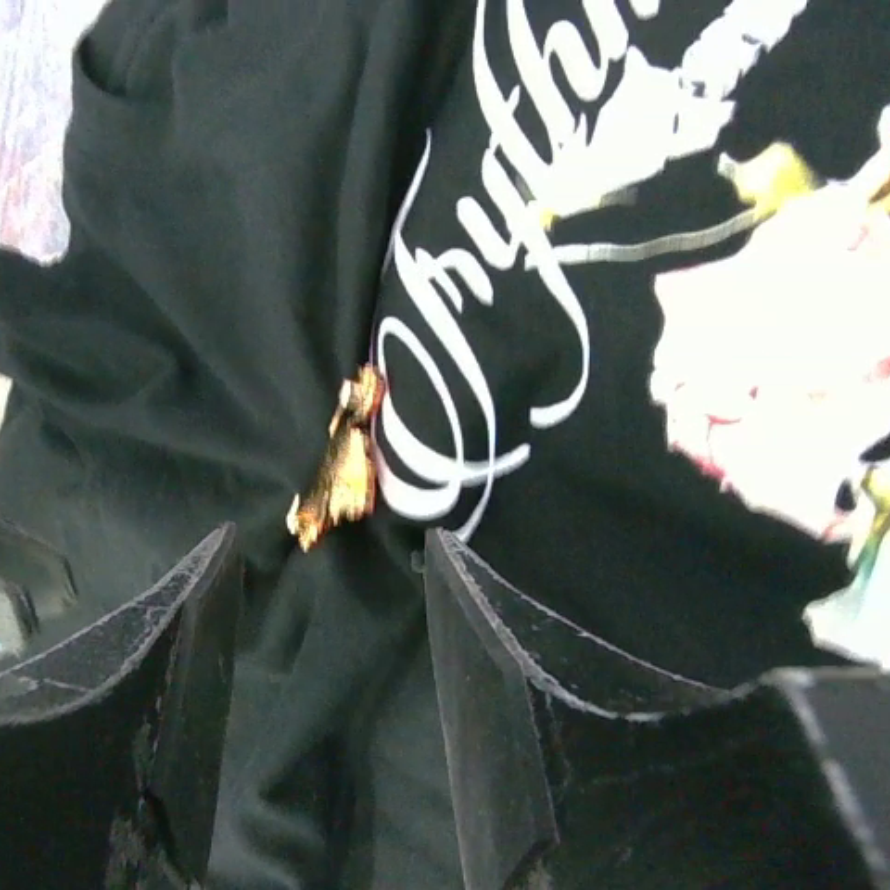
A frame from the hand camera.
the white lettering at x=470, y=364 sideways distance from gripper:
right 0.029 meters
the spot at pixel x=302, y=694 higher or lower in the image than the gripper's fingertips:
lower
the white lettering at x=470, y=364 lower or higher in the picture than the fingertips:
higher
